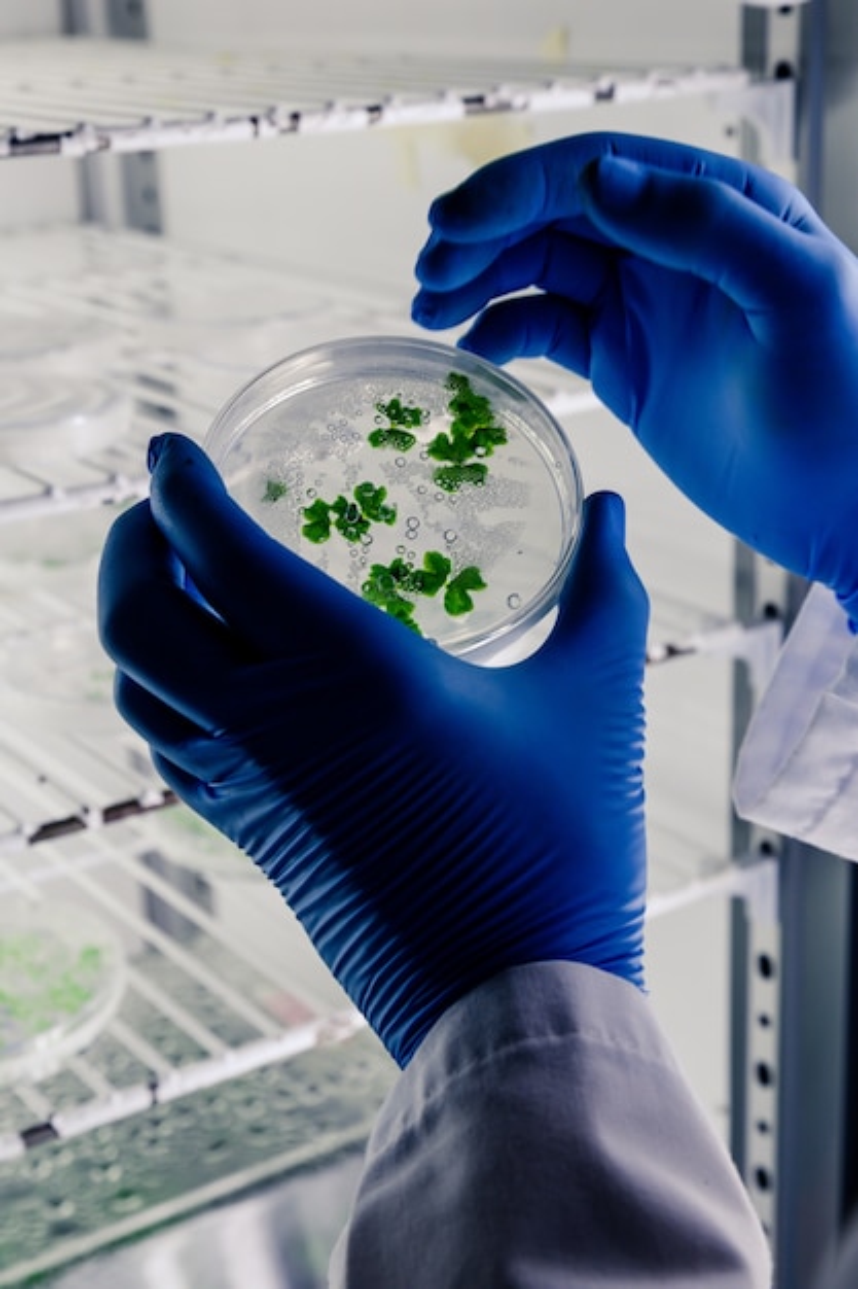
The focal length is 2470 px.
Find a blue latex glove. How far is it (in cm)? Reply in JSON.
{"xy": [389, 750], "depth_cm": 54.5}
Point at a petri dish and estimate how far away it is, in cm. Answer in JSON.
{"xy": [412, 484], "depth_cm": 60.6}
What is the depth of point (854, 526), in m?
0.657
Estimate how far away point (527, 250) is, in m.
0.671
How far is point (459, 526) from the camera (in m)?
0.604
